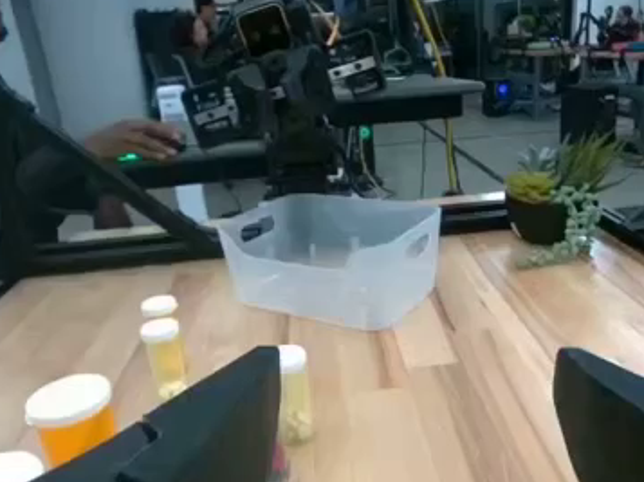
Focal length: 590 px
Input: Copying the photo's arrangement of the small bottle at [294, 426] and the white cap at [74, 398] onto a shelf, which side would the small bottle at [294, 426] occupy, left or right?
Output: right
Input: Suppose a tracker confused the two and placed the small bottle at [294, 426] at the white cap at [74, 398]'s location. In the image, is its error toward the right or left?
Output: left
